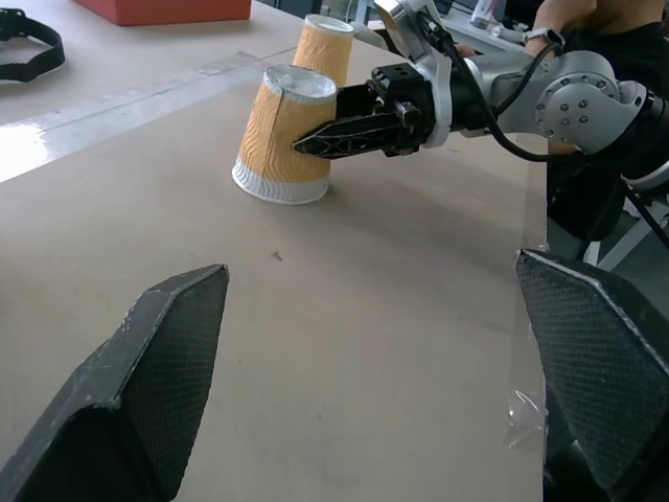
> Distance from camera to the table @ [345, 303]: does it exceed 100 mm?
Yes.
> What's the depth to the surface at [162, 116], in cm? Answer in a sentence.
The range from the camera to the surface at [162, 116] is 36.4 cm.
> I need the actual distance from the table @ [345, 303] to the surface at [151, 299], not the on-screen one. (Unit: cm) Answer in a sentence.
From the table @ [345, 303] to the surface at [151, 299] it is 17.9 cm.
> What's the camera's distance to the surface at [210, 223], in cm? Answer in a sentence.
Along the camera's viewing axis, the surface at [210, 223] is 27.2 cm out.
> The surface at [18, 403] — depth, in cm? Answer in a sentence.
In camera coordinates, the surface at [18, 403] has a depth of 16.1 cm.
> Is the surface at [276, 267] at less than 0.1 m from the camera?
No.
